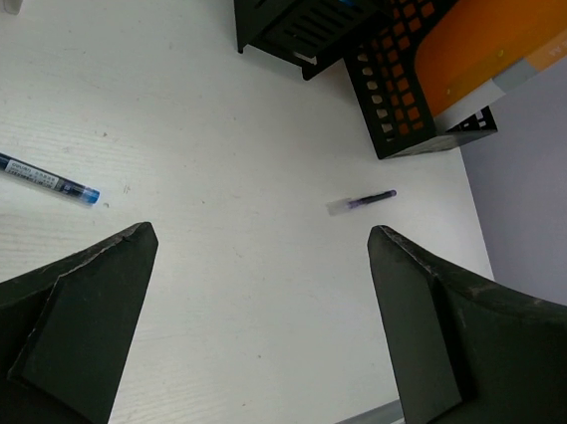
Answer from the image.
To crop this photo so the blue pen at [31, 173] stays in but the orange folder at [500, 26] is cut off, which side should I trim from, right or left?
Right.
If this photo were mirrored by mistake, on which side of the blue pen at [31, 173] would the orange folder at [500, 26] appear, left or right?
Left.
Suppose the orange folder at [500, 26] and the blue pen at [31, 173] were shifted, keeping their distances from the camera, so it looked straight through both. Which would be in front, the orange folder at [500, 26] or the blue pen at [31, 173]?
The blue pen.
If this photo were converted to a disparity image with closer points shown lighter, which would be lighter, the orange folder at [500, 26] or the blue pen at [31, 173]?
The blue pen.
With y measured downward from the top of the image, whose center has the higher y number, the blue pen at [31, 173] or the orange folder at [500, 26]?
The blue pen.
